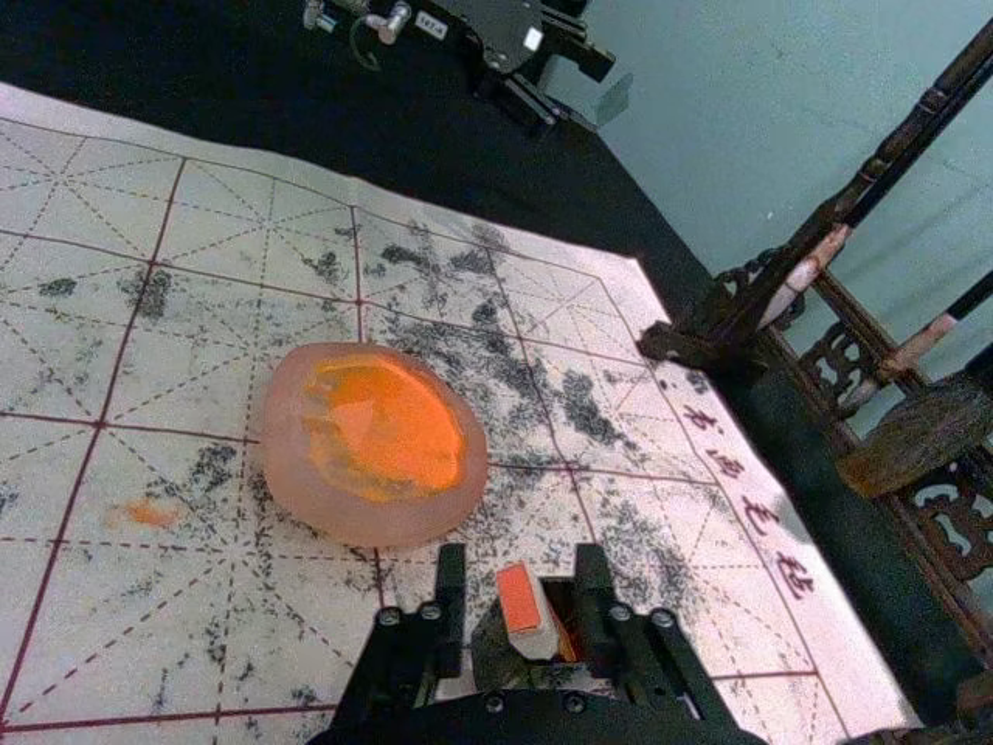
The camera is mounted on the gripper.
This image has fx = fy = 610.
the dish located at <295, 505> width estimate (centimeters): 9.3
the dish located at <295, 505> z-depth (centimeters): 21.6
